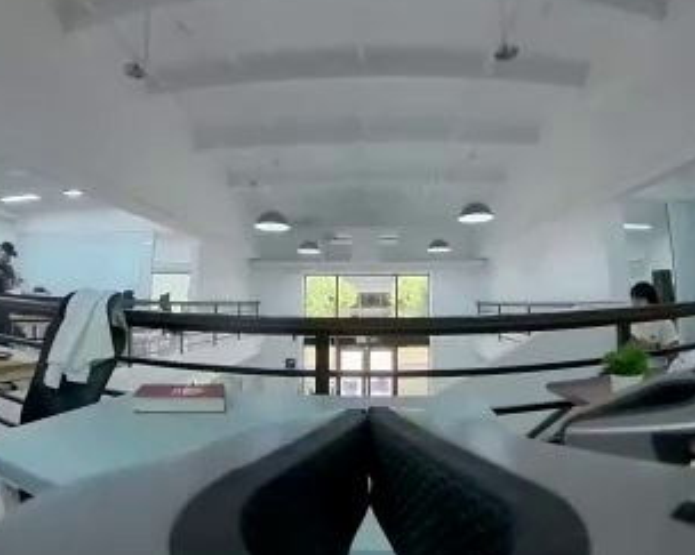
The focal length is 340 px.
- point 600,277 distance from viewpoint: 3.92 metres
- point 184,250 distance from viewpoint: 5.36 metres
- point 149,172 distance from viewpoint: 4.07 metres
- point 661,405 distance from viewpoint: 0.17 metres
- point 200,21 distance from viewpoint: 2.75 metres
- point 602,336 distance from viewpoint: 3.08 metres
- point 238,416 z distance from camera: 0.98 metres
